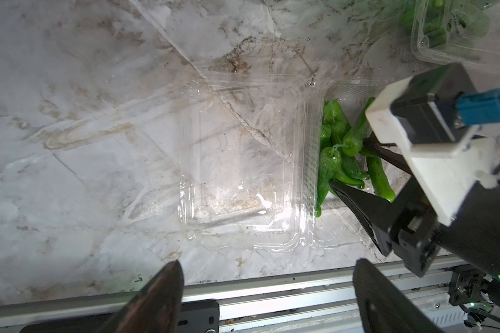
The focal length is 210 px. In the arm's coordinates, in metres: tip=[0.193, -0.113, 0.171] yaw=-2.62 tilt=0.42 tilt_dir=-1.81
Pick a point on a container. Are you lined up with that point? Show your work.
Container: at (487, 5)
Where the gripper would land: (228, 171)
Error right in the image ≈ 0.336 m
Error up in the image ≈ 0.189 m
Image right, in the arm's axes = (cos(yaw), sin(yaw)) = (cos(-2.62), sin(-2.62)) = (-0.867, -0.498)
Image up, in the arm's axes = (-sin(yaw), cos(yaw)) = (0.498, -0.867)
Move = error right · image right + error up · image up = 0.336 · (-0.867, -0.498) + 0.189 · (0.498, -0.867) = (-0.197, -0.331) m
Goal = tip + move = (0.193, -0.113) + (-0.197, -0.331) = (-0.004, -0.444) m
Distance to move = √((-0.197)² + (-0.331)²) = 0.385 m
Lined up (within 0.02 m)? 0.385 ≥ 0.02, so no
